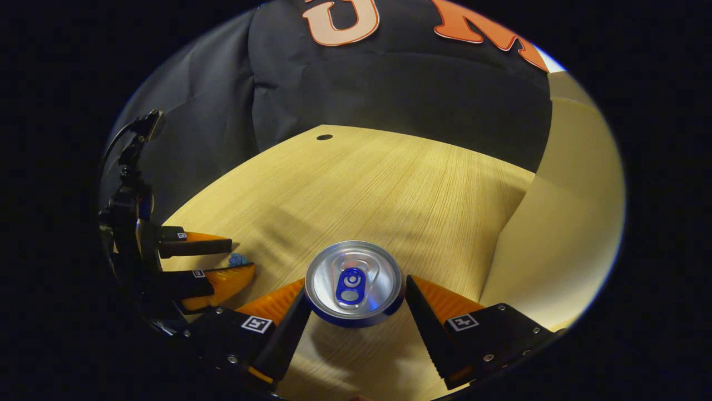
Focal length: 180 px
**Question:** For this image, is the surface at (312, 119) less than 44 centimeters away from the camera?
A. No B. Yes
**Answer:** A.

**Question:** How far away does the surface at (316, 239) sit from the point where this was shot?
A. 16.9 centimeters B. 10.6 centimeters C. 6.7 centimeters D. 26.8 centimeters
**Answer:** D.

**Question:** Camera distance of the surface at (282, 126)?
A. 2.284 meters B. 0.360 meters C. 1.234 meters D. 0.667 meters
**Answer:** D.

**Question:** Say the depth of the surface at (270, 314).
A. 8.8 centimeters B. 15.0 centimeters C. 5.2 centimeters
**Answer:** A.

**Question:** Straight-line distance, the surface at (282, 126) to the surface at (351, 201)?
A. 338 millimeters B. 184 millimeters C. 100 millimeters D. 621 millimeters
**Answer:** D.

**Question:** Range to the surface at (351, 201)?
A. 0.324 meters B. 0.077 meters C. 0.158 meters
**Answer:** A.

